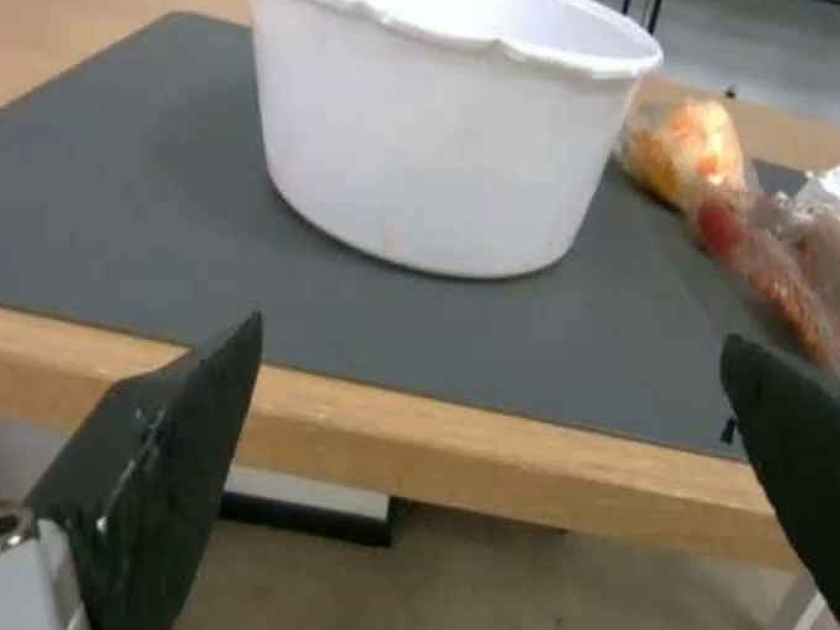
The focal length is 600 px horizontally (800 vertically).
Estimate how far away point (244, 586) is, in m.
1.129
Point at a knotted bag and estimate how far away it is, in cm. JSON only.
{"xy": [690, 147], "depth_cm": 42.8}
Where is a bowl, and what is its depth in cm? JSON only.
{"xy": [444, 116], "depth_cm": 26.0}
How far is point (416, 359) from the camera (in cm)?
25.9
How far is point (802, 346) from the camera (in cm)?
33.1
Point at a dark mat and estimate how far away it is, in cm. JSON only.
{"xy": [100, 215], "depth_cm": 28.6}
